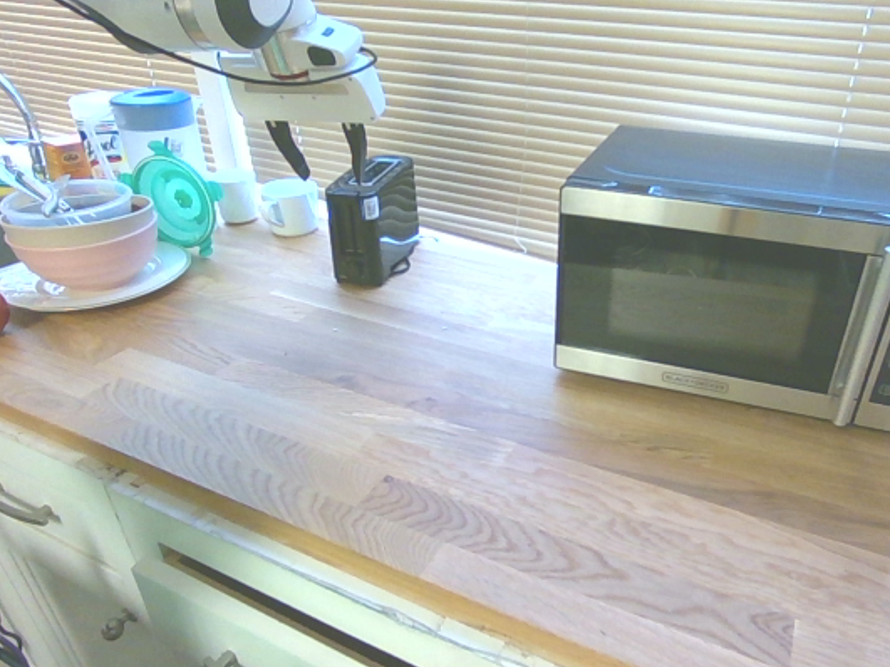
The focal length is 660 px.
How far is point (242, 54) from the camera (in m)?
0.801
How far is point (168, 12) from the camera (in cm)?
63.4
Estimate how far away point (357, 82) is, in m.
0.776
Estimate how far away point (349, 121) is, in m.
0.834
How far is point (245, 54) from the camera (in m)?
0.800
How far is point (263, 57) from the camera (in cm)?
75.5
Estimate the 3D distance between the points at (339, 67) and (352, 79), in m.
0.020
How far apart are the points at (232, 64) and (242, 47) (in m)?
0.157
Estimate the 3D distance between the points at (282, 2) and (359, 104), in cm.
15.2
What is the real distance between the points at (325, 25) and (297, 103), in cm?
10.4
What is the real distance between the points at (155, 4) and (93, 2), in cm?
5.2
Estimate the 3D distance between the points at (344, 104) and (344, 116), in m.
0.017
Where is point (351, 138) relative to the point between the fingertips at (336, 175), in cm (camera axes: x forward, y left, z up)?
-6.5, -3.8, 3.2
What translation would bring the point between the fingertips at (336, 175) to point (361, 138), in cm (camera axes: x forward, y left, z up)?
-6.1, -5.0, 3.4
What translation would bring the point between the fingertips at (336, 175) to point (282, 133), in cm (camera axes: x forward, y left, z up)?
-5.1, 5.6, 4.3
